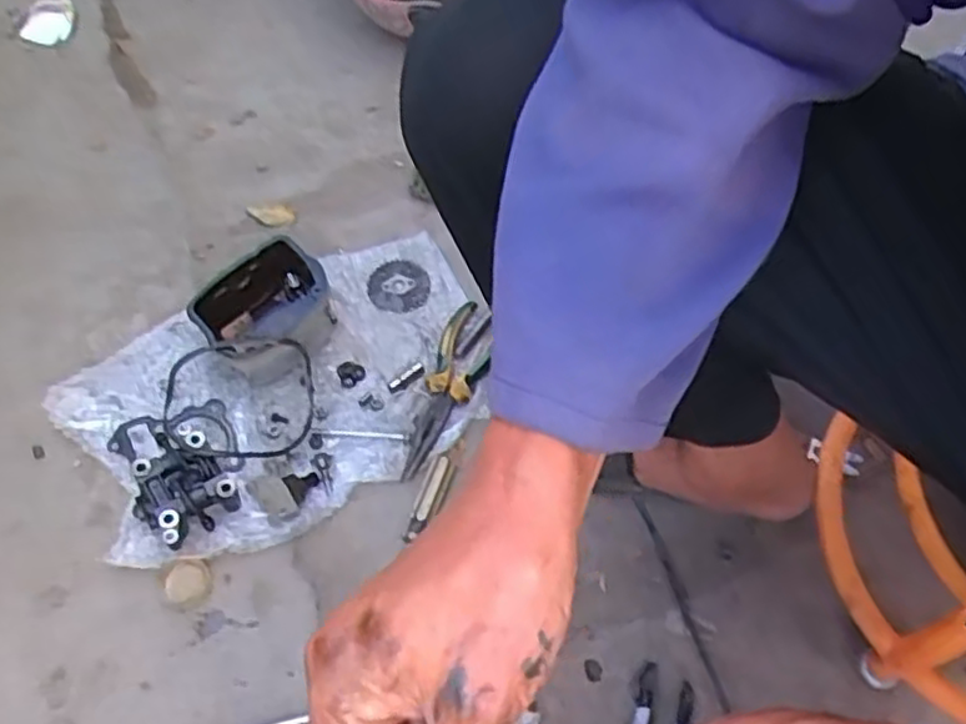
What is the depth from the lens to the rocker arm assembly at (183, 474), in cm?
70.3
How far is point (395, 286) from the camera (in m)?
0.835
